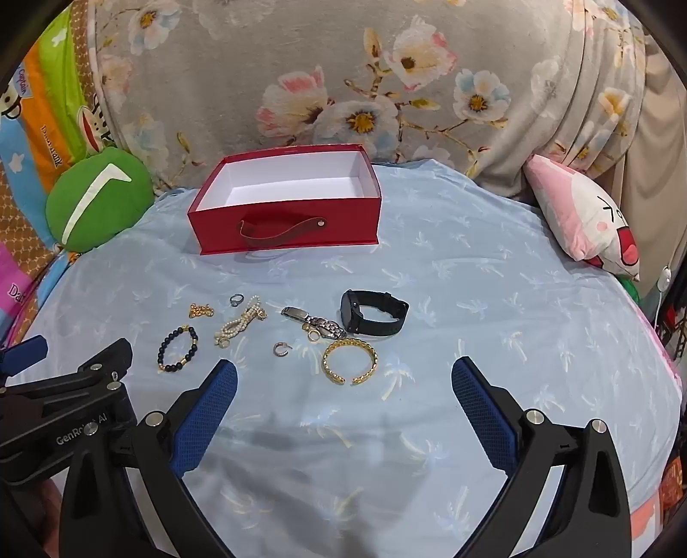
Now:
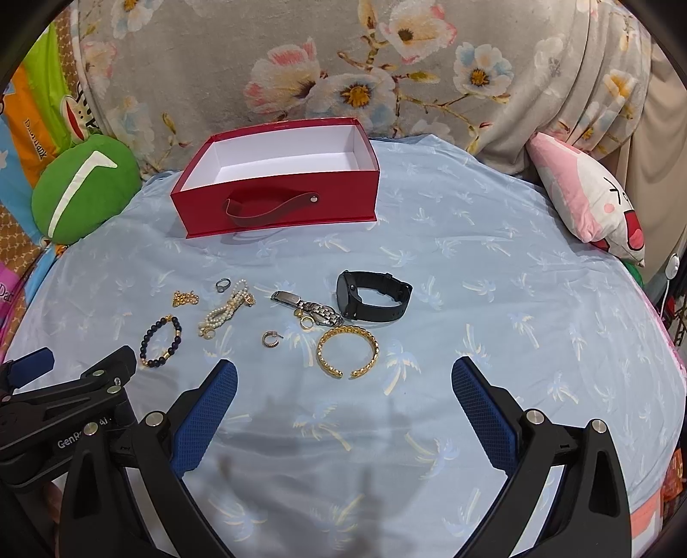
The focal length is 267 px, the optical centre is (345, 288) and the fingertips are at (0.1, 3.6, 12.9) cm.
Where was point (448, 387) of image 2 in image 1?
[445, 391]
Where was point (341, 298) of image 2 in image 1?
[344, 314]
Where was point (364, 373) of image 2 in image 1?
[364, 380]
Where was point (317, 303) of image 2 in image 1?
[323, 318]
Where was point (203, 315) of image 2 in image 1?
[218, 326]
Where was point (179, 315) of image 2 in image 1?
[195, 325]
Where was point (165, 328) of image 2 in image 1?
[182, 336]
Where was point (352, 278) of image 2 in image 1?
[355, 297]
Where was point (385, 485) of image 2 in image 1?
[382, 480]
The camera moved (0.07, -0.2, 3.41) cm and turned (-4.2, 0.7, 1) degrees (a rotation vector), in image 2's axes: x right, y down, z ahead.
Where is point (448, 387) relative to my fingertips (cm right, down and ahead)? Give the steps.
Same point in image 1: (445, 391)
Lens distortion: too large to triangulate
Depth by eye ~ 22.8 cm
Right of the camera ~ 9.9 cm
Down from the camera ~ 9.4 cm
From the fingertips = (right, down, depth) - fingertips = (9.9, 9.4, 22.8) - (0.1, 3.6, 12.9) = (9.8, 5.8, 9.9) cm
Between the fingers? no
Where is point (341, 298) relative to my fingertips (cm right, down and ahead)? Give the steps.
Same point in image 1: (344, 314)
Lens distortion: small
With the camera's turn undone = (344, 314) rotated by (4.2, -0.7, -1) degrees = (341, 294)
Disparity in y = 294 - 298 = -4 px, too small to triangulate
Depth by eye ~ 28.5 cm
Right of the camera = (x - centre x) * depth / focal length = (341 - 345) * 28.5 / 267 = -0.4 cm
Down from the camera = (y - centre y) * depth / focal length = (298 - 288) * 28.5 / 267 = 1.1 cm
From the fingertips = (right, down, depth) - fingertips = (-0.4, 1.1, 28.5) - (0.1, 3.6, 12.9) = (-0.5, -2.5, 15.6) cm
Between the fingers? no
